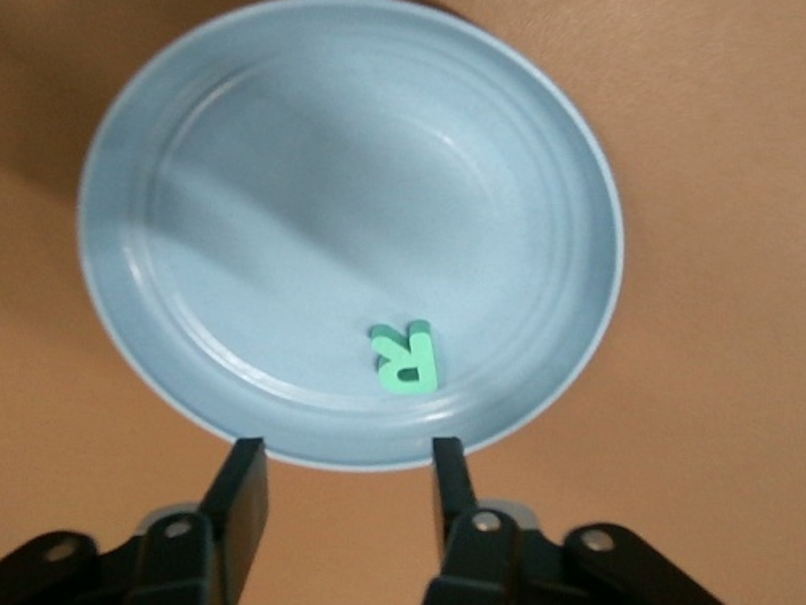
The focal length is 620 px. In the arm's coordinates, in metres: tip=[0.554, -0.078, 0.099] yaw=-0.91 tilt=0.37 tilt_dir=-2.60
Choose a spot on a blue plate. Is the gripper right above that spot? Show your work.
Blue plate: at (350, 233)
Where the gripper would land: (369, 282)
Error right in the image ≈ -0.006 m
Error up in the image ≈ 0.021 m
Image right, in the arm's axes = (cos(yaw), sin(yaw)) = (cos(-0.91), sin(-0.91)) = (0.614, -0.790)
Image up, in the arm's axes = (-sin(yaw), cos(yaw)) = (0.790, 0.614)
Move = error right × image right + error up × image up = -0.006 × (0.614, -0.790) + 0.021 × (0.790, 0.614) = (0.013, 0.018) m
New position = tip + move = (0.554, -0.078) + (0.013, 0.018) = (0.567, -0.060) m
Length of the move = √(0.013² + 0.018²) = 0.022 m
Lined up (within 0.02 m)? 0.022 ≥ 0.02, so no
